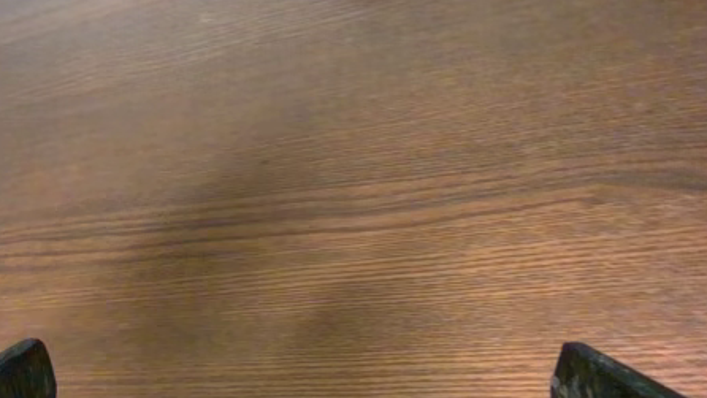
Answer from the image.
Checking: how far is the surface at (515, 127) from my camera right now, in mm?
278 millimeters.

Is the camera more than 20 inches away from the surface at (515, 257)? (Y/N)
N.

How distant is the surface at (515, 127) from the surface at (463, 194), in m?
0.05 meters.

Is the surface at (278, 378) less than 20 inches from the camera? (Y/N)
Y.

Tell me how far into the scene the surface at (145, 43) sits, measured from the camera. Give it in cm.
42 centimeters.

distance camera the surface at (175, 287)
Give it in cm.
27 centimeters.

